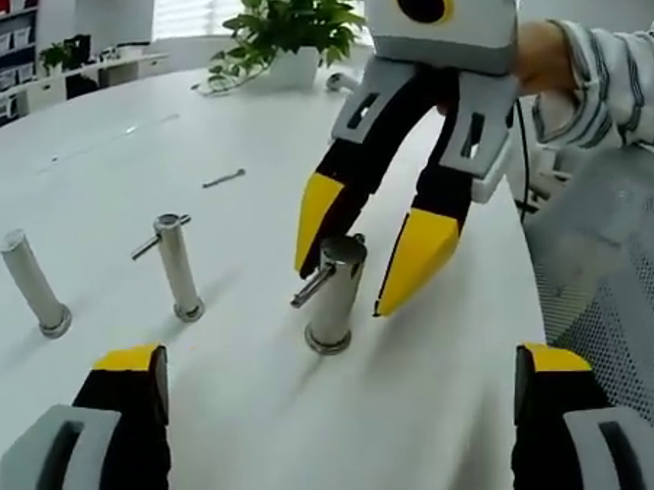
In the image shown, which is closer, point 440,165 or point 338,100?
point 440,165

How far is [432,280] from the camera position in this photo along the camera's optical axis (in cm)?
21.3

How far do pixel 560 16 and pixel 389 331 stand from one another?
2.547m

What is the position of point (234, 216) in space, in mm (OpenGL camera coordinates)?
(-78, 23, -249)

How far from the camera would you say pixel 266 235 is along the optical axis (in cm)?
23.4

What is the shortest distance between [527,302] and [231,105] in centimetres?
60.4

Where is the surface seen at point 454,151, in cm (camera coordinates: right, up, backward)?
(5.5, 4.0, -12.0)

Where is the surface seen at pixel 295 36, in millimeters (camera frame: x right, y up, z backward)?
(-85, 524, -648)

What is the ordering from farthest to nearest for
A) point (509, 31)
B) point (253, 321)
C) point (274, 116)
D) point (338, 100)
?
point (338, 100)
point (274, 116)
point (253, 321)
point (509, 31)

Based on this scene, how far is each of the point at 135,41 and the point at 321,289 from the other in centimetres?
488.4

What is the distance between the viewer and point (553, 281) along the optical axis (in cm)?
24.4

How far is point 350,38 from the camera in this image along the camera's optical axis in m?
0.754

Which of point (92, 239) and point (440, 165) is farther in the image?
point (92, 239)

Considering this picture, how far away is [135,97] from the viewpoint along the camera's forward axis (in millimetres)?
604

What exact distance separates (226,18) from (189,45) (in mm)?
622

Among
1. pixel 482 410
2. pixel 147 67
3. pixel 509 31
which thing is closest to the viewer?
pixel 509 31

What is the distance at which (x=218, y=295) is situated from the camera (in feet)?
0.590

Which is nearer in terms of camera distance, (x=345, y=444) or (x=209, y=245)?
(x=345, y=444)

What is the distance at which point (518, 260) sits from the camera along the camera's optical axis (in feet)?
0.800

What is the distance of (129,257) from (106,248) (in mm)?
27

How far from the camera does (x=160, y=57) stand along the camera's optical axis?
7.835ft

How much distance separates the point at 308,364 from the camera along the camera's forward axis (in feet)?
0.496

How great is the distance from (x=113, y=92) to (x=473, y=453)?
1.081 m
